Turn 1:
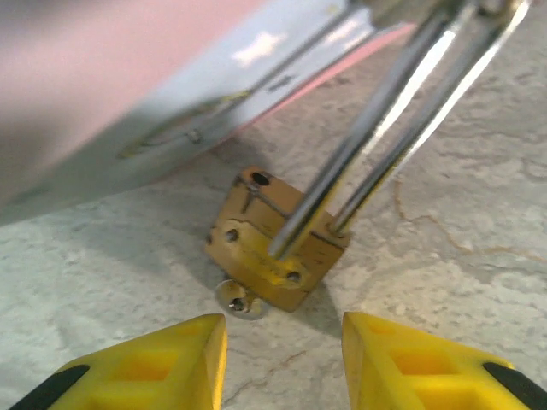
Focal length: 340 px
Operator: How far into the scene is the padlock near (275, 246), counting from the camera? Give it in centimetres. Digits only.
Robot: 7.9
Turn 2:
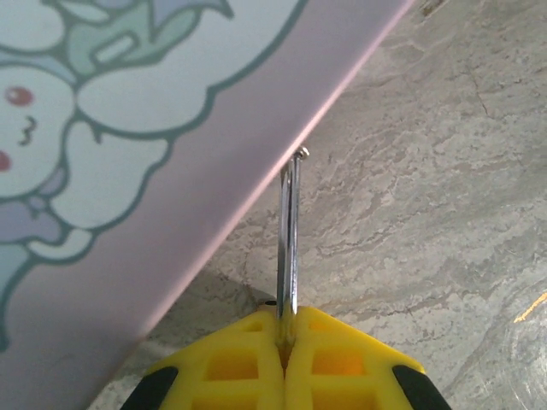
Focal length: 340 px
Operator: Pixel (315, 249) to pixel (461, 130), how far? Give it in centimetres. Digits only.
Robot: 7.3
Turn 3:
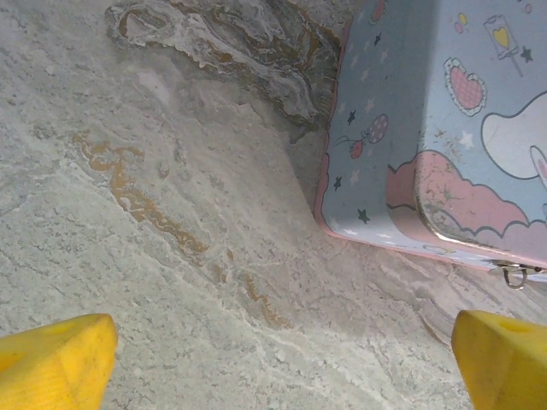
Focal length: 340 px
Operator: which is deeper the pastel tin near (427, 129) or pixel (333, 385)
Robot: pixel (333, 385)
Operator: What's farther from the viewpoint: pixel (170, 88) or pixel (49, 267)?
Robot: pixel (170, 88)
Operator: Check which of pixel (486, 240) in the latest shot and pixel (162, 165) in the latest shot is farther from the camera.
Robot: pixel (162, 165) in the latest shot
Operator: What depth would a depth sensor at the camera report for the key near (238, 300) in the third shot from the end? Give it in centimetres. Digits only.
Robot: 9.6
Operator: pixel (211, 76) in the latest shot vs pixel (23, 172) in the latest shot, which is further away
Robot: pixel (211, 76) in the latest shot
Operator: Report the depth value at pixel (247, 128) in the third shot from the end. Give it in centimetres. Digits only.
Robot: 8.8
